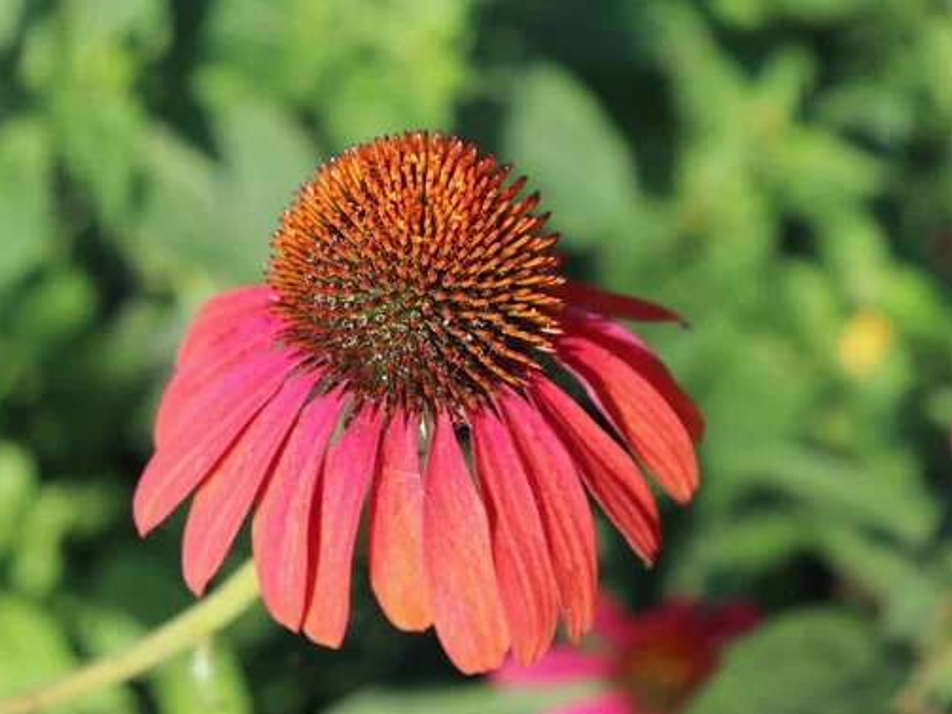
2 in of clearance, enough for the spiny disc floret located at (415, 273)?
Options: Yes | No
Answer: Yes
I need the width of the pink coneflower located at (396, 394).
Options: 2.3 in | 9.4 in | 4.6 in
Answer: 2.3 in
